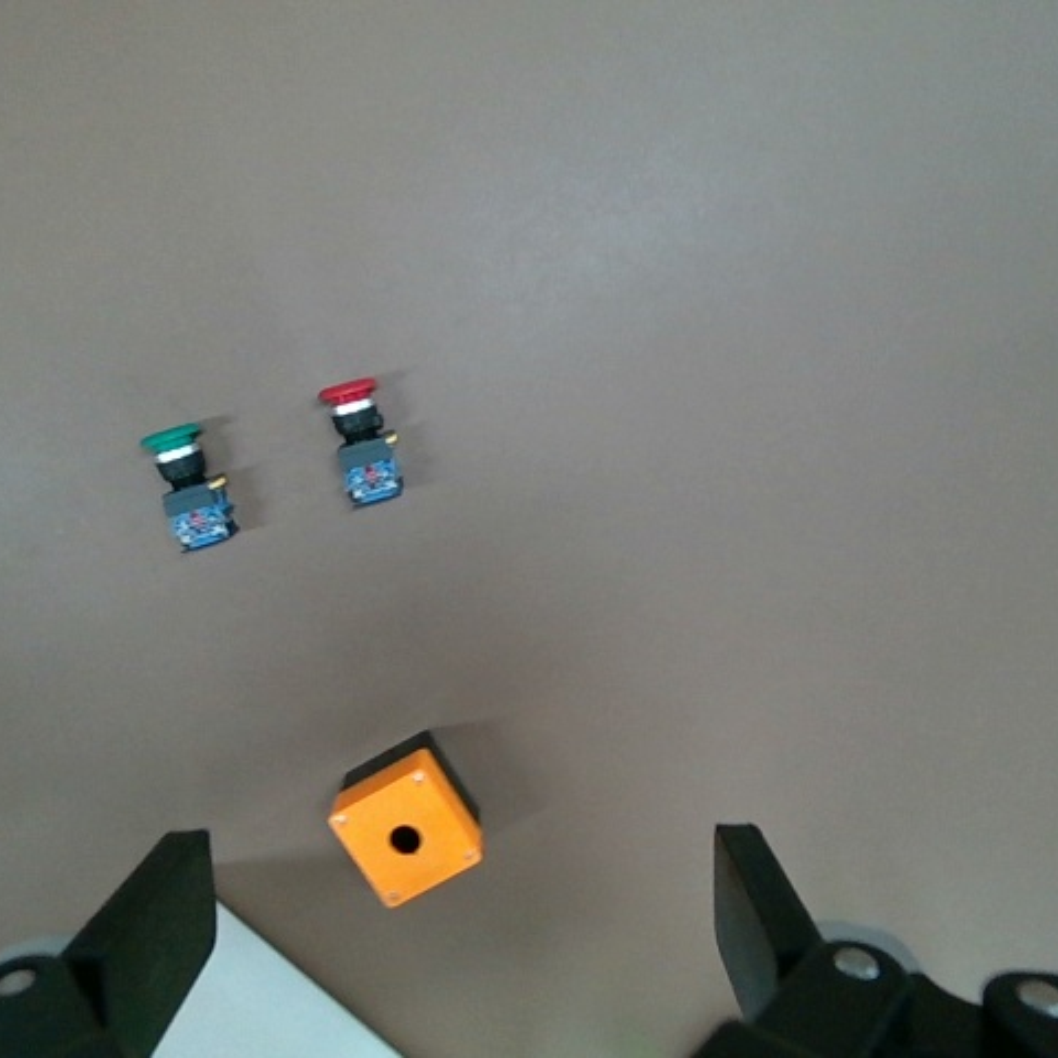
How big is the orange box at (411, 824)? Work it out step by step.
Physical size ≈ 8.1 cm
Opposite edges: (353, 858), (462, 796)
Size in the image = √((462 − 353)² + (858 − 796)²) = 125 px
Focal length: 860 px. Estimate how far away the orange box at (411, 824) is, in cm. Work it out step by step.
Depth = focal length × physical size ÷ size in the image = 860 × 8.1 ÷ 125 = 55.7 cm
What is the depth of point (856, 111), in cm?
53.6
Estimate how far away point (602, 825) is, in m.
0.628
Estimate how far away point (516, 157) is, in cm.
53.5
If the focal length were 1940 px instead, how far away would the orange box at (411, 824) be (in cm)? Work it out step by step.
Depth = focal length × physical size ÷ size in the image = 1940 × 8.1 ÷ 125 = 125.7 cm
